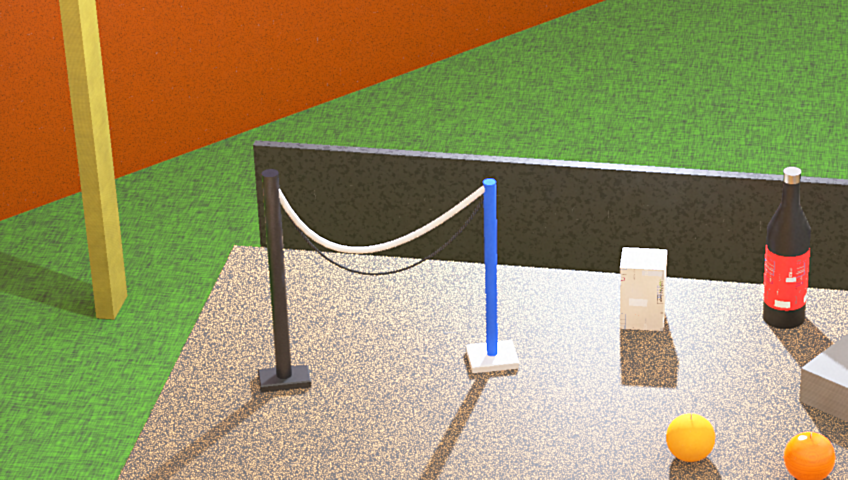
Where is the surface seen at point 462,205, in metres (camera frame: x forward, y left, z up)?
(3.969, -0.065, 0.058)

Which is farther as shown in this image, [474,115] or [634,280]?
[474,115]

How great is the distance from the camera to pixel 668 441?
3.850m

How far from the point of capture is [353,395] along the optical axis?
4061mm

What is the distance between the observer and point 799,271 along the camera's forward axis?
4.145 metres

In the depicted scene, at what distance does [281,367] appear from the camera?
4.071 m

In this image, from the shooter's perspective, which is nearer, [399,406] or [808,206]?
[399,406]

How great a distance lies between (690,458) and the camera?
3838 millimetres

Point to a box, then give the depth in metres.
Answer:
(642, 289), 4.168 metres

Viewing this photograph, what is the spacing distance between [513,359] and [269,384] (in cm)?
42.7

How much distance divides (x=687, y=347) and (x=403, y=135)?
2.621m

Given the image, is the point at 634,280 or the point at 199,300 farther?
the point at 199,300

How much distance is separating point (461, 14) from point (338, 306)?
287.9cm

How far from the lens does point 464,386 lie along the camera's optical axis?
13.369 ft

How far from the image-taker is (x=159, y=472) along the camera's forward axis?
152.93 inches

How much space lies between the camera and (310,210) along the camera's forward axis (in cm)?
469.0

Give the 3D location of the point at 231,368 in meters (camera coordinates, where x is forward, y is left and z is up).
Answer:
(4.143, 0.338, -0.226)

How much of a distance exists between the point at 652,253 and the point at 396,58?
2.881 meters
